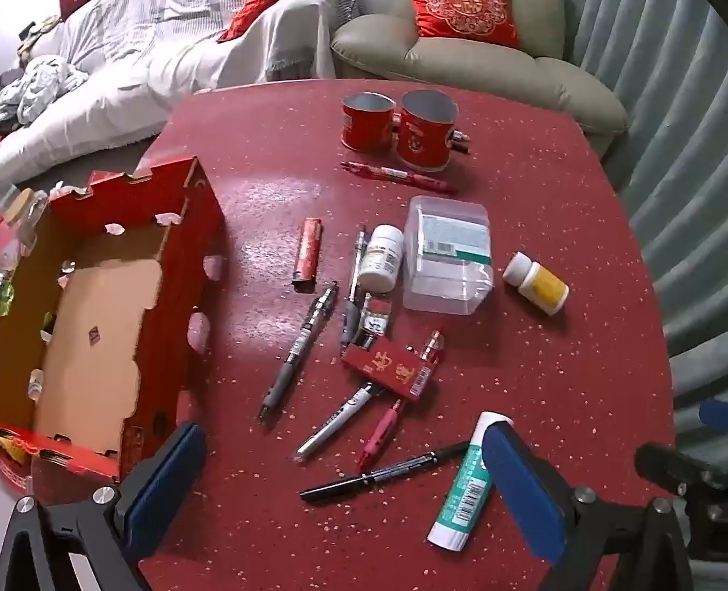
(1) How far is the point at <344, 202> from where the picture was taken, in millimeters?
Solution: 345 millimeters
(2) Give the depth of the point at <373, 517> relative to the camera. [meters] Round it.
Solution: 0.21 meters
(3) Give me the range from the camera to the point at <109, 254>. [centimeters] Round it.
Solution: 31 centimeters
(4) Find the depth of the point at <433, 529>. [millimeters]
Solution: 189 millimeters
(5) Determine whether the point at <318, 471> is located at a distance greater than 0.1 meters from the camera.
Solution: Yep
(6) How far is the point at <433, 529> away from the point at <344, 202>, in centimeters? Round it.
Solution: 32 centimeters
